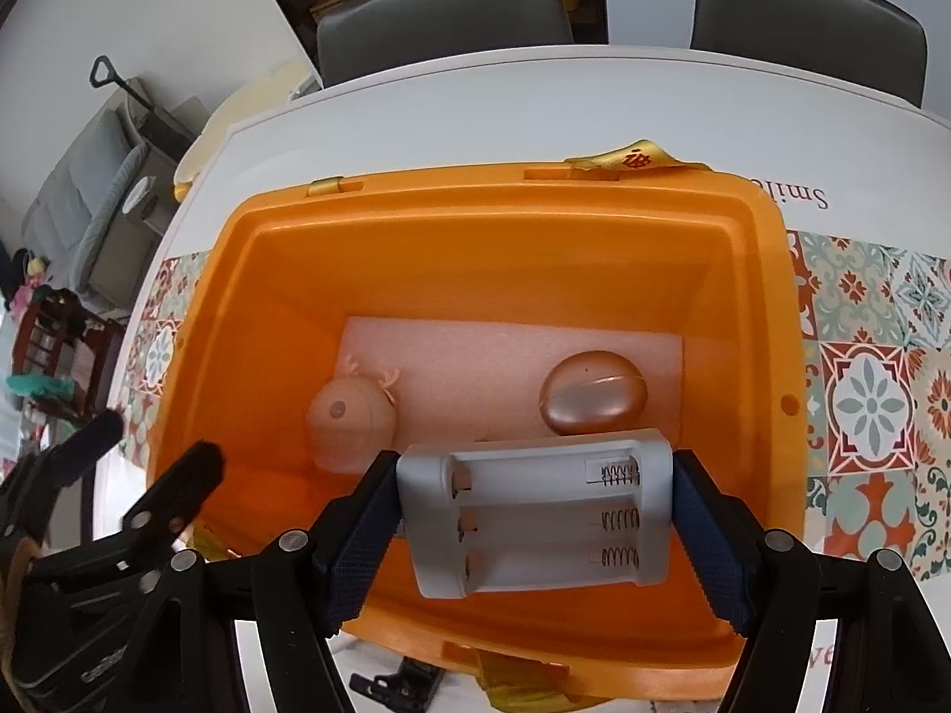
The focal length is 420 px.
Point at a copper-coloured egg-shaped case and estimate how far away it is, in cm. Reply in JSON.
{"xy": [593, 392], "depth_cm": 23.9}
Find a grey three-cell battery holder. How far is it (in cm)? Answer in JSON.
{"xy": [534, 520], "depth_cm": 11.1}
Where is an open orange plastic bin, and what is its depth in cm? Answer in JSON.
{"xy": [489, 258], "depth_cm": 21.4}
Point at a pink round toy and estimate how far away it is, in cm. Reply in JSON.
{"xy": [348, 416], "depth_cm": 24.8}
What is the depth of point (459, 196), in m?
0.177
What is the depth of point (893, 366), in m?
0.246
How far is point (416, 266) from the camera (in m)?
0.229
